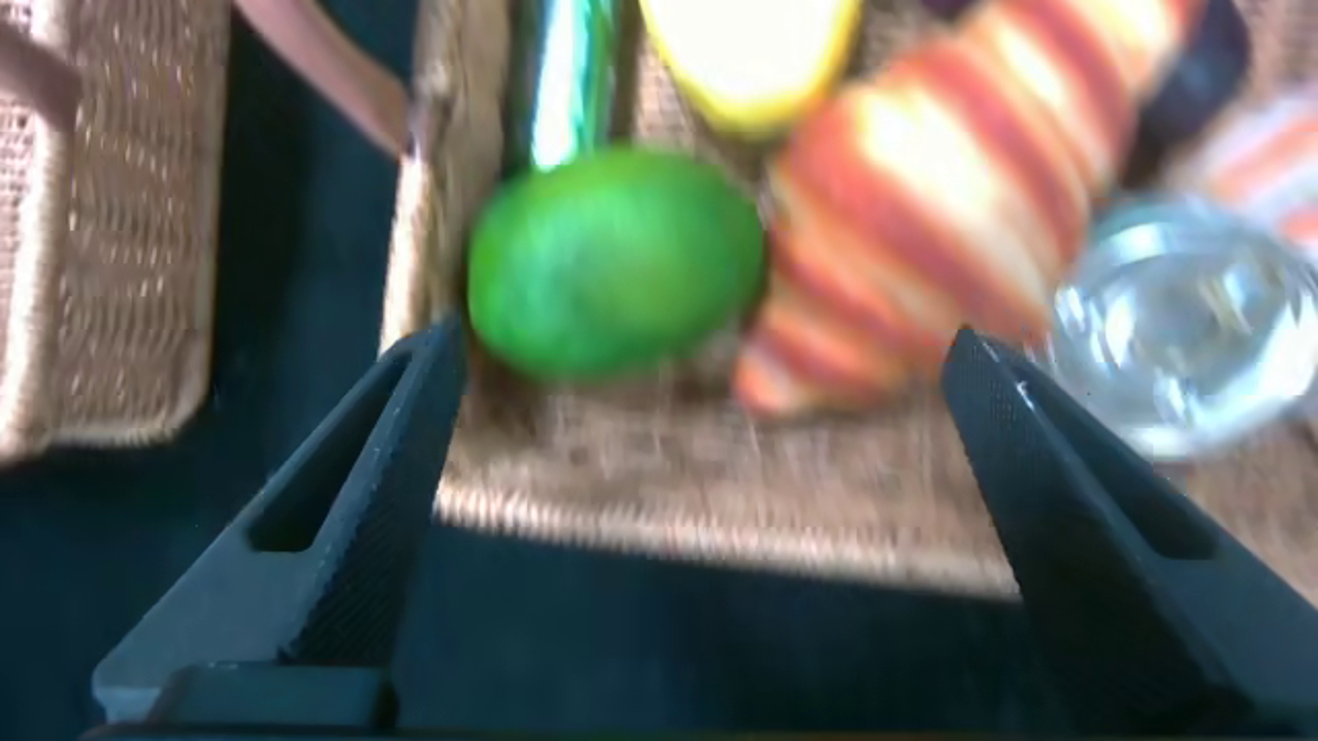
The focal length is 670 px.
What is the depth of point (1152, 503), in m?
0.09
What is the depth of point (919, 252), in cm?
15.4
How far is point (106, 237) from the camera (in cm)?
18.1
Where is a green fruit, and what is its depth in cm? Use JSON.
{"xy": [620, 237], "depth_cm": 15.8}
